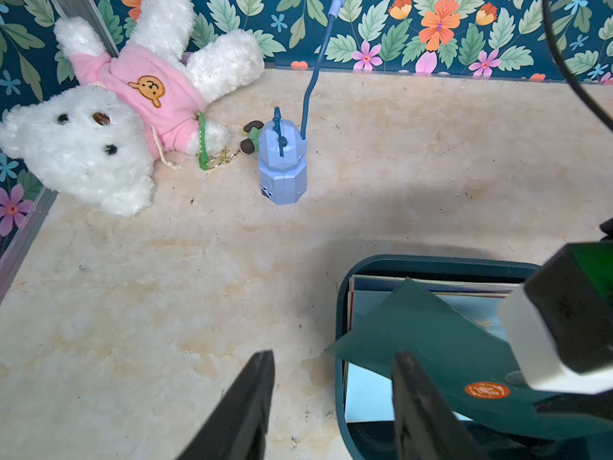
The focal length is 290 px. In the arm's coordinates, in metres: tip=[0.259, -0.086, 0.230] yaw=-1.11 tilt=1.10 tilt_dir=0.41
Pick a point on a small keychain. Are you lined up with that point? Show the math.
Small keychain: pixel (222, 156)
Spot straight below the gripper: (314, 405)
Gap right in the picture ≈ -0.146 m
Gap up in the picture ≈ 0.278 m
Picture right, in the arm's axes = (cos(yaw), sin(yaw)) = (cos(-1.11), sin(-1.11)) = (0.445, -0.896)
Picture up, in the arm's axes = (-sin(yaw), cos(yaw)) = (0.896, 0.445)
Move = gap right · picture right + gap up · picture up = -0.146 · (0.445, -0.896) + 0.278 · (0.896, 0.445) = (0.184, 0.255) m
Goal = tip + move = (0.259, -0.086) + (0.184, 0.255) = (0.443, 0.169) m
Distance to move = √(0.184² + 0.255²) = 0.314 m
Lined up (within 0.02 m)? 0.314 ≥ 0.02, so no
